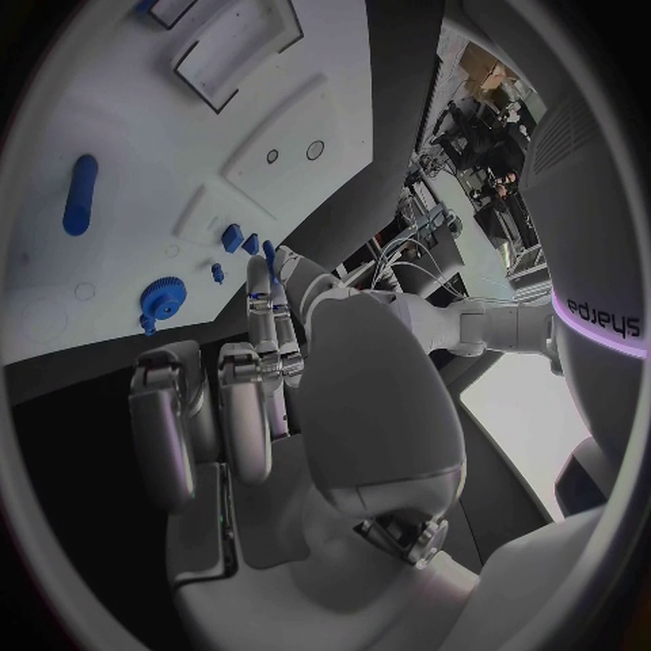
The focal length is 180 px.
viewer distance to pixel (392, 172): 12.1 inches
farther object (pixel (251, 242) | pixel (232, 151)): pixel (251, 242)
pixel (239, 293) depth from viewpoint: 13.9 inches
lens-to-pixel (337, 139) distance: 6.5 inches
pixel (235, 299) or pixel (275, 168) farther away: pixel (235, 299)
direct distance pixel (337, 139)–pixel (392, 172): 8.1 inches
